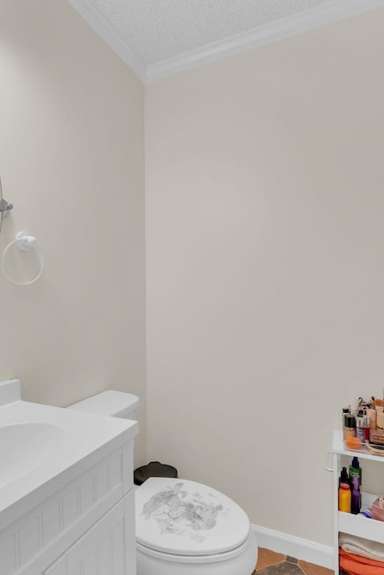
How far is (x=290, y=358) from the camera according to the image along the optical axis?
179 centimetres

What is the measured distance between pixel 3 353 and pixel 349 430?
4.47ft

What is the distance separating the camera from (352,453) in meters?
1.45

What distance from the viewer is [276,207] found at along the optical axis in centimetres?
182

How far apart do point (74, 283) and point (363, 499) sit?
5.04 feet

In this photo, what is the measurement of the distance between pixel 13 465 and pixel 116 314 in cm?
94

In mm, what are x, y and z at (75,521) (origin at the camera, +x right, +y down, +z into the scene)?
(-247, 496, 775)

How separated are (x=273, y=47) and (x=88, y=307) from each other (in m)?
1.50

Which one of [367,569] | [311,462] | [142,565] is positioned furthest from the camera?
[311,462]

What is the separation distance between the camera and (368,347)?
5.42ft

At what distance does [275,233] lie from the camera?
183 cm

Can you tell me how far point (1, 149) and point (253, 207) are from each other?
112 cm

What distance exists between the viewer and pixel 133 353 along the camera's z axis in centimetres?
199

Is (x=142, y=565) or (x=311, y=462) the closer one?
(x=142, y=565)

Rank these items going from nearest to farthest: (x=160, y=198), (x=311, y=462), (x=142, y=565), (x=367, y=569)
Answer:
(x=142, y=565), (x=367, y=569), (x=311, y=462), (x=160, y=198)

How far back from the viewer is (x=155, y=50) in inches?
77.8

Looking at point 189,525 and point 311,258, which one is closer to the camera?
point 189,525

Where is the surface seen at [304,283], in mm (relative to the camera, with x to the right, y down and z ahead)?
(514, -17, 1770)

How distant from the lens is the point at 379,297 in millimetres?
1637

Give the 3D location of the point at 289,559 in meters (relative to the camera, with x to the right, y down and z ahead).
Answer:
(0.46, 1.29, 1.77)

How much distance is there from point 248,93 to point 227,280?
92 cm

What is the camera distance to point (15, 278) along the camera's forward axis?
1.29 m

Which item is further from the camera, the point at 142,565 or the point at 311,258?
the point at 311,258
